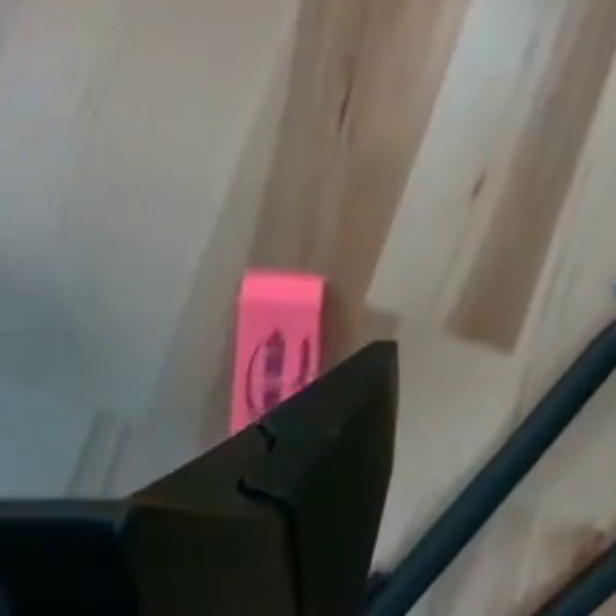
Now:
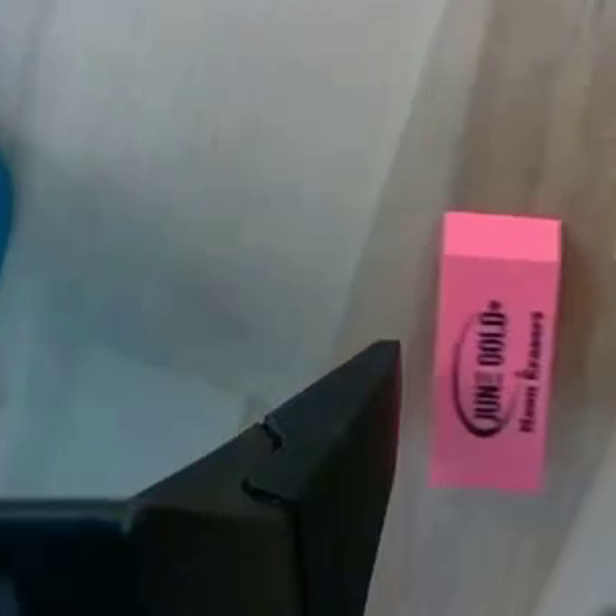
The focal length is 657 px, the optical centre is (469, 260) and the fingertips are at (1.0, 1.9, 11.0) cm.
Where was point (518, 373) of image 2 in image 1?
[292, 382]
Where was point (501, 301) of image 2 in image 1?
[282, 332]
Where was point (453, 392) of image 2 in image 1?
[247, 397]
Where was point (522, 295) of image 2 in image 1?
[296, 328]
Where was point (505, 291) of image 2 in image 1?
[285, 325]
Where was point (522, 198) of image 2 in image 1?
[298, 264]
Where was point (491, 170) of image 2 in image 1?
[277, 246]
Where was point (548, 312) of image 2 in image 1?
[314, 340]
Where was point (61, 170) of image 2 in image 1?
out of view
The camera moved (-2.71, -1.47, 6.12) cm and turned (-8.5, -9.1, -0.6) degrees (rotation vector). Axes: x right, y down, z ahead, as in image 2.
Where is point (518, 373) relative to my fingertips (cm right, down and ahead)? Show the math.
In image 1: (292, 382)
Lens distortion: small
Corrected for the turn = (292, 382) rotated by (8.5, 9.1, 0.6) degrees = (402, 280)
Parallax in x = 402 - 518 = -116 px
Pixels from centre = 402 - 469 = -67 px
Depth = (focal length * move right - pixels from centre * move ahead) / parallax = (657 * (-2.71) - (-67) * 6.12) / (-116) = (-1780.47 - (-410.04)) / (-116) = -1370.43 / (-116) = 11.8 cm
Right of the camera = (x - centre x) * depth / focal length = (518 - 469) * 11.8 / 657 = 0.9 cm
Down from the camera = (y - centre y) * depth / focal length = (373 - 260) * 11.8 / 657 = 2.0 cm
Offset = (right, down, depth) - fingertips = (0.9, 2.0, 11.8) - (1.0, 1.9, 11.0) = (-0.1, 0.1, 0.8) cm
Between the fingers? maybe
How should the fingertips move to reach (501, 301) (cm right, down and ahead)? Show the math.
In image 1: (282, 332)
Lens distortion: small
Corrected for the turn = (282, 332) rotated by (8.5, 9.1, 0.6) degrees = (391, 232)
Parallax in x = 391 - 501 = -110 px
Pixels from centre = 391 - 469 = -78 px
Depth = (focal length * move right - pixels from centre * move ahead) / parallax = (657 * (-2.71) - (-78) * 6.12) / (-110) = (-1780.47 - (-477.36)) / (-110) = -1303.11 / (-110) = 11.8 cm
Right of the camera = (x - centre x) * depth / focal length = (501 - 469) * 11.8 / 657 = 0.6 cm
Down from the camera = (y - centre y) * depth / focal length = (301 - 260) * 11.8 / 657 = 0.7 cm
Offset = (right, down, depth) - fingertips = (0.6, 0.7, 11.8) - (1.0, 1.9, 11.0) = (-0.4, -1.2, 0.8) cm
Between the fingers? maybe
